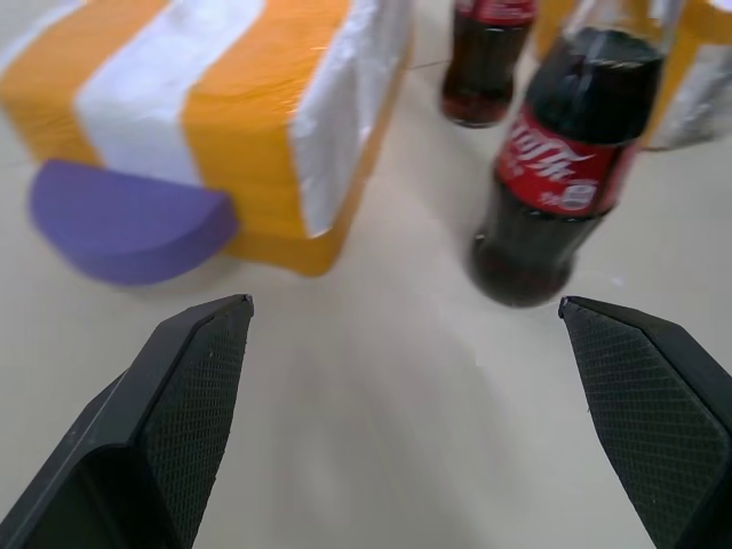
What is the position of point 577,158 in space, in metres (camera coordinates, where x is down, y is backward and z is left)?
(-0.043, -0.168, -0.078)

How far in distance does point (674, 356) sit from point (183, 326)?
79 millimetres

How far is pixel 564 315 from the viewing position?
0.102 metres

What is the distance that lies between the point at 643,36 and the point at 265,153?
0.483 ft

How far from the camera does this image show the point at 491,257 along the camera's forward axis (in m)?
0.241

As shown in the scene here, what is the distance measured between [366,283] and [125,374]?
0.648ft

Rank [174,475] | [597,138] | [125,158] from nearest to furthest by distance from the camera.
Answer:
[174,475] → [597,138] → [125,158]

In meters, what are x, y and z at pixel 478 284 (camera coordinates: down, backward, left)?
(0.006, -0.259, -0.064)

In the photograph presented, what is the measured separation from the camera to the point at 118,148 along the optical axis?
21.7cm

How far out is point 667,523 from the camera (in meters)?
0.066

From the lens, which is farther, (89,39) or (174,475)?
(89,39)

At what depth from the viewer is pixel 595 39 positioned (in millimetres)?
152

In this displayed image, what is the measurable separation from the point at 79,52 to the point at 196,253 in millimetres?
116

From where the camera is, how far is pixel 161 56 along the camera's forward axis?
0.717ft

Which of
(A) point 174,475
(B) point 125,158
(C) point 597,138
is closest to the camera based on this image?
(A) point 174,475

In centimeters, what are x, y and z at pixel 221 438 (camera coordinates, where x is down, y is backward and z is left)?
(3.0, -8.1, 2.6)

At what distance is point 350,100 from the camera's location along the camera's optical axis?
0.230m

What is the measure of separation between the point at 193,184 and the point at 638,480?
0.701 feet

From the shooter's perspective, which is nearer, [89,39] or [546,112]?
[546,112]

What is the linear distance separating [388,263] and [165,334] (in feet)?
0.653

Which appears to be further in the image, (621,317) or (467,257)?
(467,257)

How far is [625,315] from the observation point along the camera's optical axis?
8.3 centimetres

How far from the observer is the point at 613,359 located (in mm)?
82
